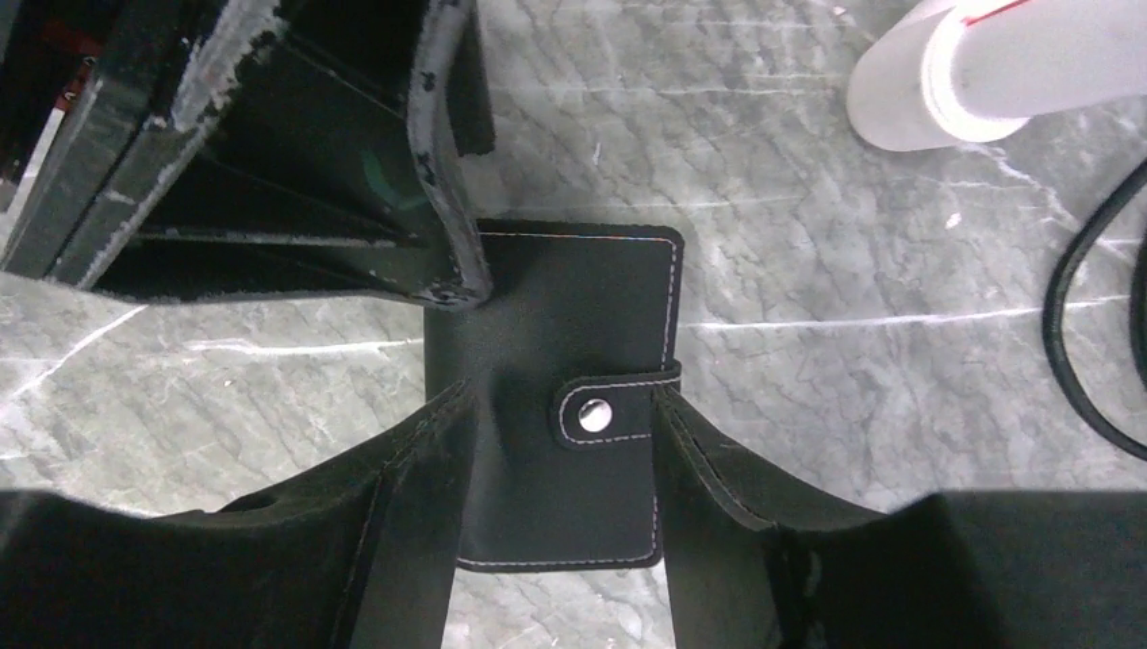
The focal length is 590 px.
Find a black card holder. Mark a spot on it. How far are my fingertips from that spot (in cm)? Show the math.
Where the fingertips would meet: pixel (561, 395), depth ≈ 14.9 cm
Black card holder: pixel (559, 350), depth ≈ 16.5 cm
Ahead = object depth - fingertip depth = 16.5 - 14.9 = 1.6 cm
Right of the fingertips ≈ -0.1 cm
Down from the fingertips ≈ -1.1 cm
Total distance = √(ahead² + right² + down²) = √(1.6² + (-0.1)² + (-1.1)²) = 1.9 cm
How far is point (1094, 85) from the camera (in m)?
0.108
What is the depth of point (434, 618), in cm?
10.5
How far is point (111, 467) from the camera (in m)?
0.187
